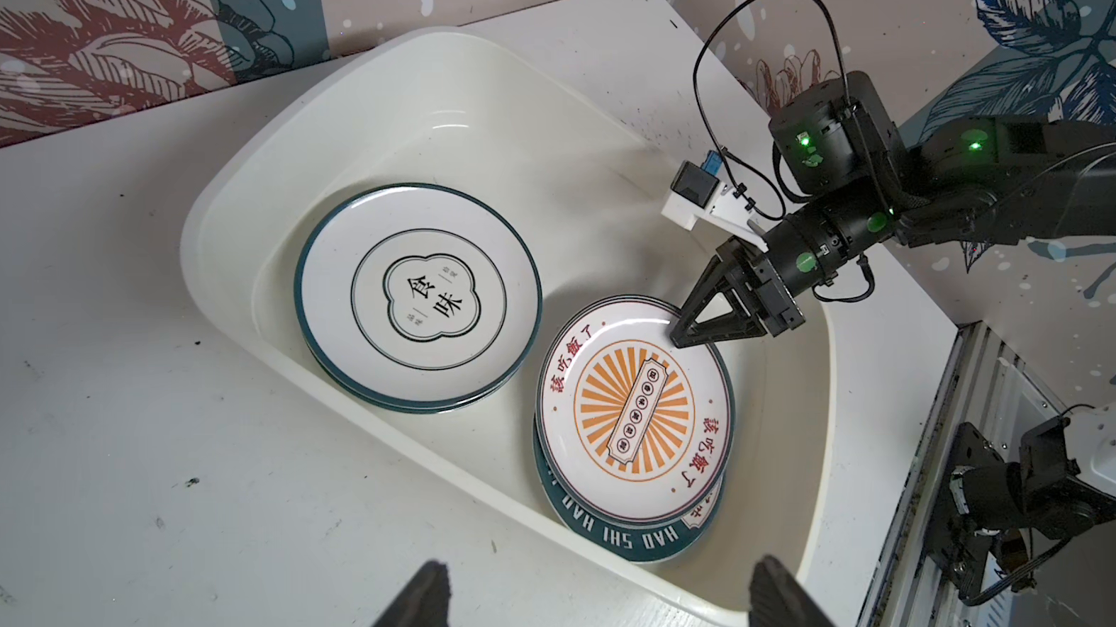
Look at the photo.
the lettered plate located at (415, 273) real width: 17.9 cm
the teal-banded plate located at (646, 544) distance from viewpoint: 37.7 cm
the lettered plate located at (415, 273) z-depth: 38.5 cm
